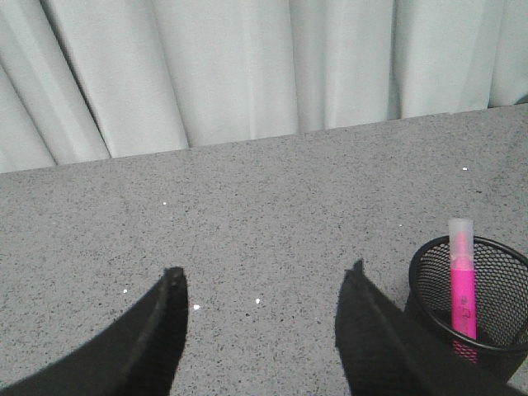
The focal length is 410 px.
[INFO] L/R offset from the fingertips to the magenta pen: Right: 13.8 centimetres
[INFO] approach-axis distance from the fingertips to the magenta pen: 15.5 centimetres
